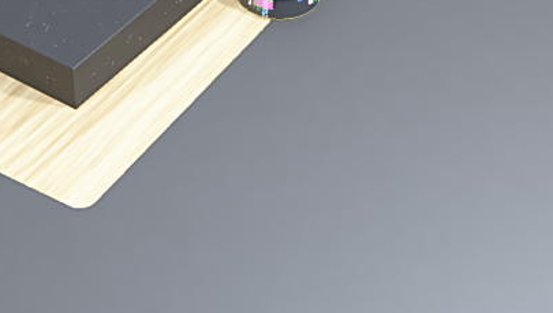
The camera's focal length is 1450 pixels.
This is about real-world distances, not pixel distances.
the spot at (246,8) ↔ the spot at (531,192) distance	0.3 meters
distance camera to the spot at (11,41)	1.3 meters
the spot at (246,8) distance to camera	1.4 meters
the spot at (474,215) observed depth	1.2 meters
